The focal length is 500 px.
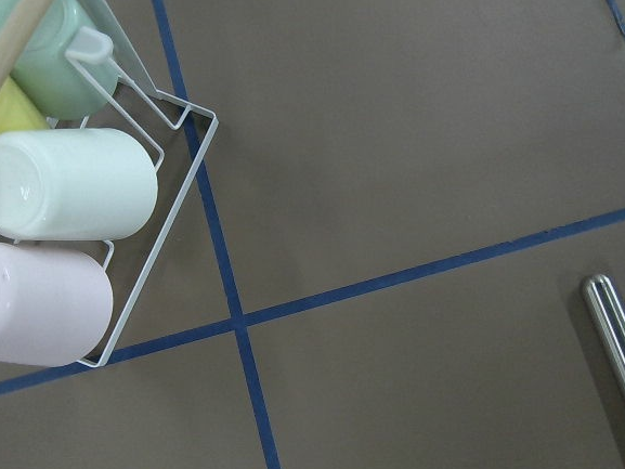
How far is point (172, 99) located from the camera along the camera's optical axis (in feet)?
1.436

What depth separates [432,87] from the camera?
44.8 centimetres

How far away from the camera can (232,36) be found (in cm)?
45.3

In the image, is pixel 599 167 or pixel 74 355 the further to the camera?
pixel 599 167

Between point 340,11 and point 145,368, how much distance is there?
0.352m

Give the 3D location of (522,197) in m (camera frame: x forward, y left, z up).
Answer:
(0.430, -0.178, 0.031)

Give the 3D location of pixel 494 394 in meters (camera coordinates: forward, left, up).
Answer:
(0.398, -0.144, -0.127)

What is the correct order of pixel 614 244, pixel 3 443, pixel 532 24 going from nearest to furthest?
pixel 3 443 < pixel 614 244 < pixel 532 24

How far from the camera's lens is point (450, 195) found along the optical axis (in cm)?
42.9

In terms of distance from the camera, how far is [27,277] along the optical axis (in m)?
0.260

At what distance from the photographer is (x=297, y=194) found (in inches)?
16.78

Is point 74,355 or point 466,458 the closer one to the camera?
point 74,355

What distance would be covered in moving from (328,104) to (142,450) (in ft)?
1.051

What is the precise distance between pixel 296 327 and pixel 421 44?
10.79 inches

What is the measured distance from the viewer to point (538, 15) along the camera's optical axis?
1.526 ft

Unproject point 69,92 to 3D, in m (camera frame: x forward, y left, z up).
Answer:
(0.322, 0.155, 0.091)

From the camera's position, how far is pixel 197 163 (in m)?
0.429

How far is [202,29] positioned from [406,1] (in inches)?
7.38

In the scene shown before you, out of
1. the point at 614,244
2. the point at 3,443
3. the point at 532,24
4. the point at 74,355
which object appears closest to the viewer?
the point at 74,355

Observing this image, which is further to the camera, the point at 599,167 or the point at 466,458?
the point at 599,167

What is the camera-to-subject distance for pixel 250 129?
1.432ft

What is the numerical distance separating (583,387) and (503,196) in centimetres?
16.5

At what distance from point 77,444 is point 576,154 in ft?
1.553
